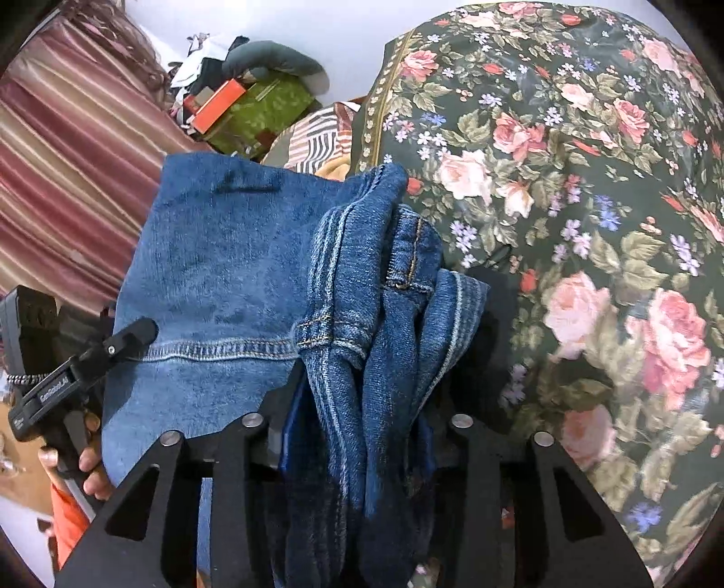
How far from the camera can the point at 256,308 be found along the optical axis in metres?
0.122

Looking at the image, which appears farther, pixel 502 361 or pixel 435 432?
pixel 502 361

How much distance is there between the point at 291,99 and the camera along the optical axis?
1110 millimetres

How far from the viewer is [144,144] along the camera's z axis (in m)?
1.038

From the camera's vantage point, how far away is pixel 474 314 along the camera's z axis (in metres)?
0.094

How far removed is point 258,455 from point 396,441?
0.129 feet

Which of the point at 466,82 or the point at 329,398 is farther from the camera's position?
the point at 466,82

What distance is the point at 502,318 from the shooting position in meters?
0.142

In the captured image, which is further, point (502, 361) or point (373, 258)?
point (502, 361)

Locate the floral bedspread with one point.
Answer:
(588,180)

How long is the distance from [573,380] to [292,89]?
1.538 metres

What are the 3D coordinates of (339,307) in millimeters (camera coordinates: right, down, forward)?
(-4, 2, 80)

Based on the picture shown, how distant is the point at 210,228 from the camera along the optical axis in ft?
0.453

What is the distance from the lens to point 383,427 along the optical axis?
0.232ft

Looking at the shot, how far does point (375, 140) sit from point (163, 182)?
0.657 feet

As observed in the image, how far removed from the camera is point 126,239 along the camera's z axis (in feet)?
3.636

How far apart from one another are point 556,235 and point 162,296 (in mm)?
227

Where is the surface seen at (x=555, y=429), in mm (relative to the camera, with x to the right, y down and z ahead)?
(95, 61, 94)
